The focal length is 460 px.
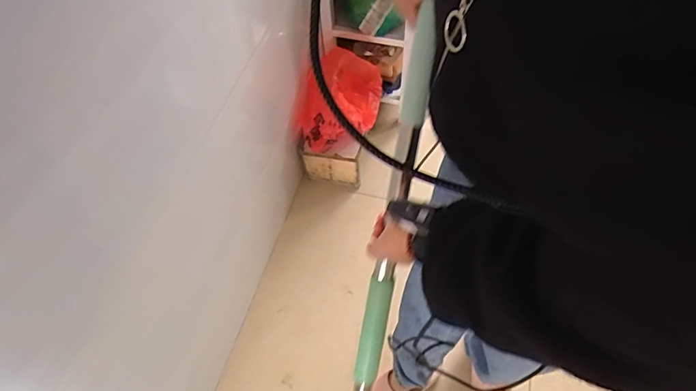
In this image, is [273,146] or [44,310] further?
[273,146]

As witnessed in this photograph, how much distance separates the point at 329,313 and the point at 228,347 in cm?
29.2

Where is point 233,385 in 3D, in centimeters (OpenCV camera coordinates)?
(-30.4, 50.2, 120.8)

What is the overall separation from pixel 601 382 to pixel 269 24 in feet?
3.34

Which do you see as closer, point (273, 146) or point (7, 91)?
point (7, 91)

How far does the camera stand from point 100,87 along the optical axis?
0.62 m

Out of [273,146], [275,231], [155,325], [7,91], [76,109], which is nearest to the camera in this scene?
[7,91]

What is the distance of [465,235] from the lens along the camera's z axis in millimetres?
405

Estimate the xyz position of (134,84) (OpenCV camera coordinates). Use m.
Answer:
(-0.321, -0.167, 0.688)

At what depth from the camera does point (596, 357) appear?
0.913 feet

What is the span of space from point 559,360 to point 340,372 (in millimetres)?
1037

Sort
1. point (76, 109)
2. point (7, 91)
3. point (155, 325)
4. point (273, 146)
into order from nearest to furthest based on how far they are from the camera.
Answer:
point (7, 91) → point (76, 109) → point (155, 325) → point (273, 146)

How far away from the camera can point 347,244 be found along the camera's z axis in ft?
4.75

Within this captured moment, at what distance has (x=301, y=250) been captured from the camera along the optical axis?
1.44 meters

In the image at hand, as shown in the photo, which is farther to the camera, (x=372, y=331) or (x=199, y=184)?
(x=199, y=184)

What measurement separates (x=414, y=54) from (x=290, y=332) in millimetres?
971

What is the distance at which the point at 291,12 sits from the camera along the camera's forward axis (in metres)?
1.19

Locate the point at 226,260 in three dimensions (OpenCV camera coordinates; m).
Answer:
(-0.306, 0.164, 1.149)

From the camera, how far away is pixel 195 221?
95.8cm

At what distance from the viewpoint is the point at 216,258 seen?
42.89 inches

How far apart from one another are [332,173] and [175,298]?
694 mm

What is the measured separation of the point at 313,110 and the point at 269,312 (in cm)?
61.0

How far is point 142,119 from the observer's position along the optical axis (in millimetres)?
725
